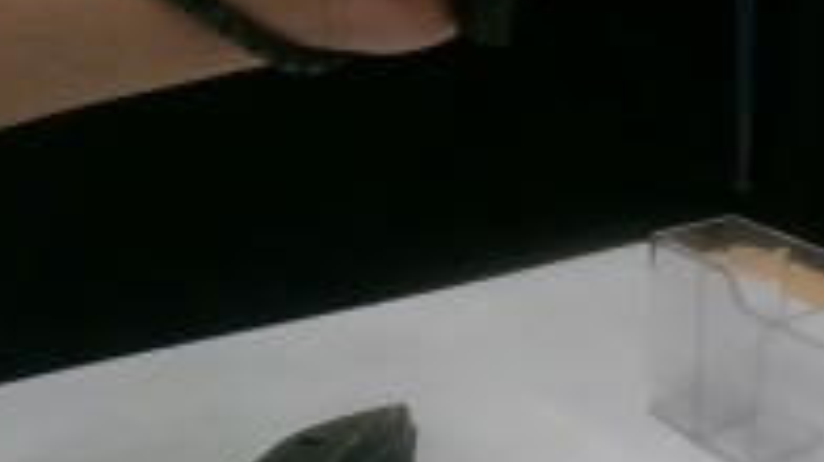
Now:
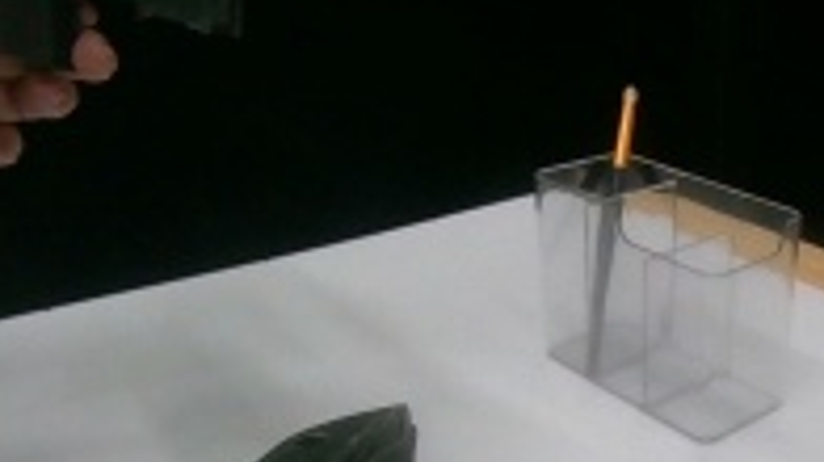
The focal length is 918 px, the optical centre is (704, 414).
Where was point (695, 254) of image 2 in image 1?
[810, 322]
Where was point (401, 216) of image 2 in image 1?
[486, 258]
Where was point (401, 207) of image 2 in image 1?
[487, 250]
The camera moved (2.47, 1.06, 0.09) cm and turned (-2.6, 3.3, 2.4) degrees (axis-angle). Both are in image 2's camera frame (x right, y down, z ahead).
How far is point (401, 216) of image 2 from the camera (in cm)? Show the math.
Same point in image 1: (486, 258)
Lens distortion: small
Without the rotation = (486, 258) rotated by (2.6, -3.3, -2.4) degrees = (420, 223)
Shift in x = 420 - 401 = 19 px
Pixels from centre = 420 - 704 = -284 px
Depth = (focal length * move right - pixels from centre * move ahead) / shift = (918 * 2.47 - (-284) * 0.09) / 19 = (2267.46 - (-25.56)) / 19 = 2293.02 / 19 = 120.7 cm
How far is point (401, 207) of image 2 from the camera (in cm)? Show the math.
Same point in image 1: (487, 250)
Lens distortion: small
Without the rotation = (487, 250) rotated by (2.6, -3.3, -2.4) degrees = (420, 214)
Shift in x = 420 - 401 = 19 px
Pixels from centre = 420 - 704 = -284 px
Depth = (focal length * move right - pixels from centre * move ahead) / shift = (918 * 2.47 - (-284) * 0.09) / 19 = (2267.46 - (-25.56)) / 19 = 2293.02 / 19 = 120.7 cm
